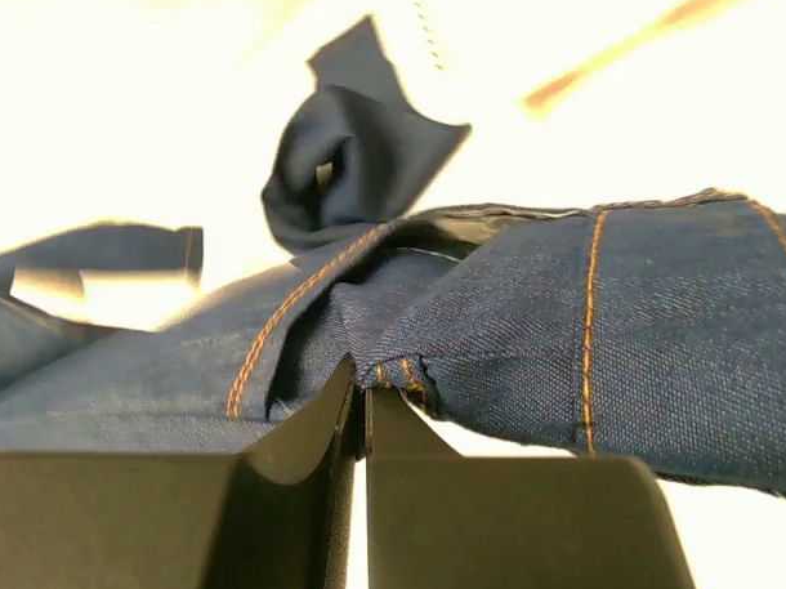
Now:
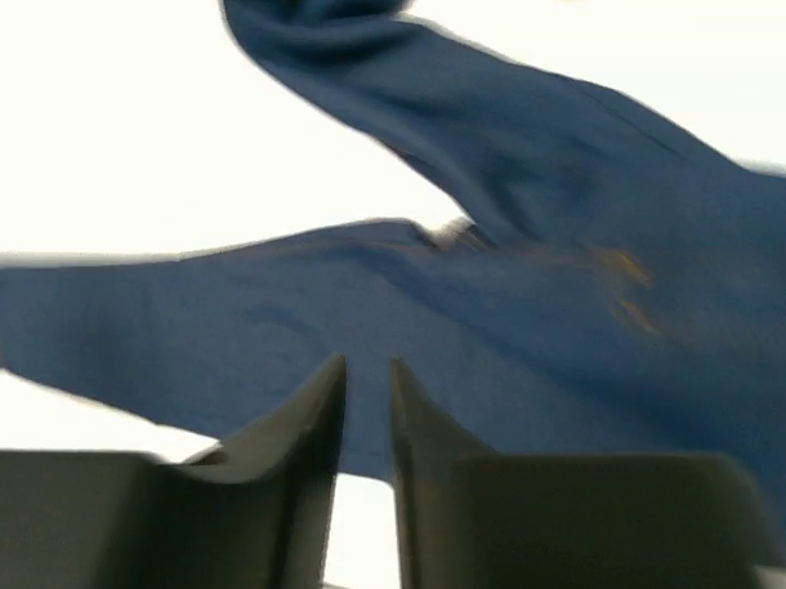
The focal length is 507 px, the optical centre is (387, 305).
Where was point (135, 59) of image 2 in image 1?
[247, 244]
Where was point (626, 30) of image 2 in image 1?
[597, 146]
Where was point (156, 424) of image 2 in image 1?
hidden
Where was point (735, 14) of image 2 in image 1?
[676, 118]
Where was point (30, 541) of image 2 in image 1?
on the gripper
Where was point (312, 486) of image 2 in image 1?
on the gripper
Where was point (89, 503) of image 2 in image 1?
on the gripper
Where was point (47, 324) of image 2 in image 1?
hidden
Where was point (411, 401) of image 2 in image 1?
on the gripper
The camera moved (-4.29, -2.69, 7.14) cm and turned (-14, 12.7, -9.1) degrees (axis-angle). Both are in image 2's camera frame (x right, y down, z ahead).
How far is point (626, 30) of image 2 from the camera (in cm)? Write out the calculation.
In image 1: (597, 146)
Lens distortion: small
Corrected for the turn = (597, 146) rotated by (14, -12.7, 9.1) degrees = (522, 43)
Disparity in x = 522 − 626 = -104 px
Pixels from centre = 522 − 387 = 135 px
Depth = (focal length × move right − pixels from centre × move ahead) / disparity = (507 × (-4.29) − 135 × 7.14) / (-104) = (-2175.03 − 963.9) / (-104) = -3138.93 / (-104) = 30.2 cm
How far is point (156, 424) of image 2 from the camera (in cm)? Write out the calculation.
In image 1: hidden, so can't triangulate
Estimated depth ≈ 55.1 cm
